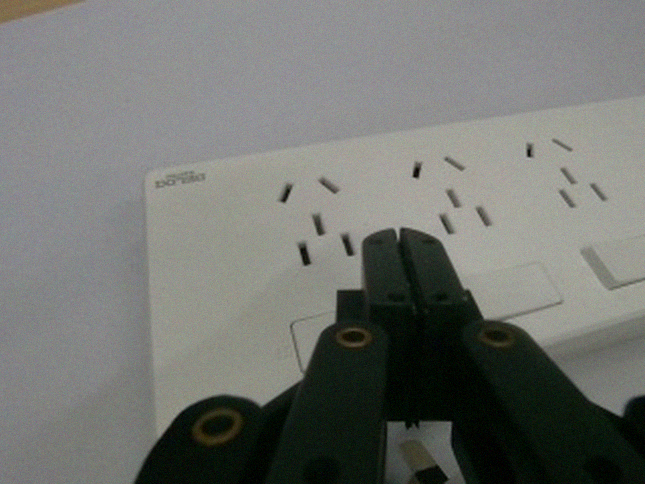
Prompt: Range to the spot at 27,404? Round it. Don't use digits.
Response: twelve centimetres

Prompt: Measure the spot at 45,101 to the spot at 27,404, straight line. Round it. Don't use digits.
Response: fourteen centimetres

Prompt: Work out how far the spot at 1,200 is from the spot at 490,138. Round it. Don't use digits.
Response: eighteen centimetres

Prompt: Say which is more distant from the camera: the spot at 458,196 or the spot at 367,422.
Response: the spot at 458,196

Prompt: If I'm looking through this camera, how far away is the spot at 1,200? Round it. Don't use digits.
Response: seventeen centimetres

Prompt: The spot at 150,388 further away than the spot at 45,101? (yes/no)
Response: no

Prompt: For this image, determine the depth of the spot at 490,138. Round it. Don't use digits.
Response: fifteen centimetres

